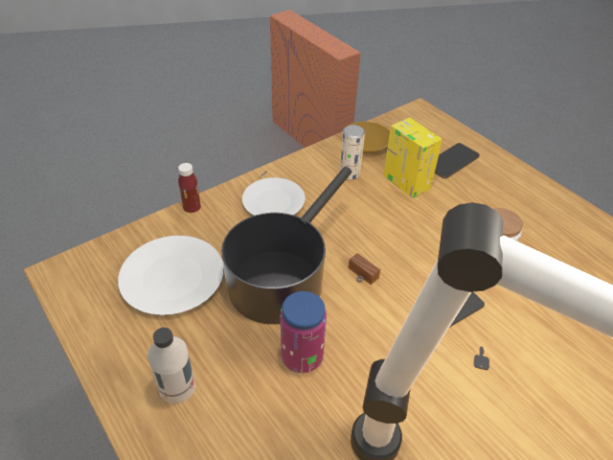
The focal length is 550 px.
In this picture, how far from the camera is the plate at (273, 196)? -> 133 centimetres.
Grasp planning: width of the box at (411, 156)? -> 12 centimetres.
